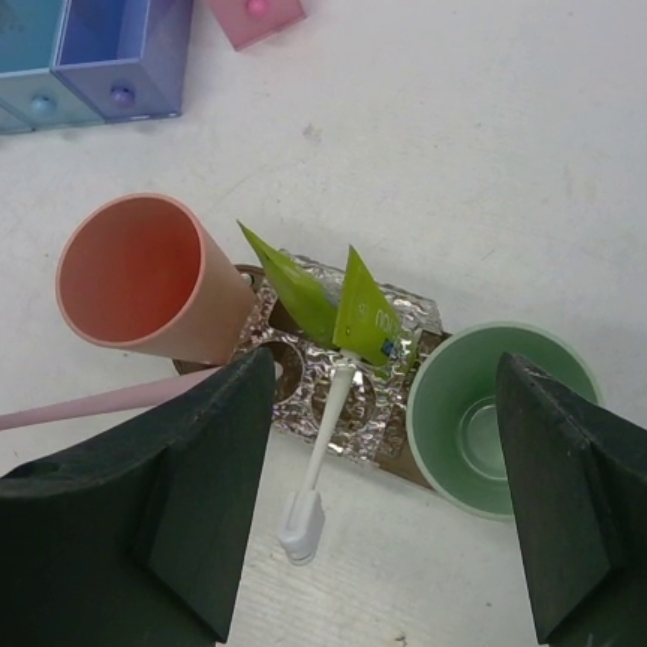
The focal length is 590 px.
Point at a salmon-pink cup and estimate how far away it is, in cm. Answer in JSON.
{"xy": [149, 285], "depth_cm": 38.5}
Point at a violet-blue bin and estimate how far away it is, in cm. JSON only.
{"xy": [129, 69], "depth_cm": 47.4}
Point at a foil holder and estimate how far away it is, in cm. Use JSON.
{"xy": [372, 427], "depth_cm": 31.6}
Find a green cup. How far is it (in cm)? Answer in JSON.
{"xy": [445, 375], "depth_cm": 30.0}
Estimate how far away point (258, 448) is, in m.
0.136
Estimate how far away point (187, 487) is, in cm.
8.9
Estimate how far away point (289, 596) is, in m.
0.397
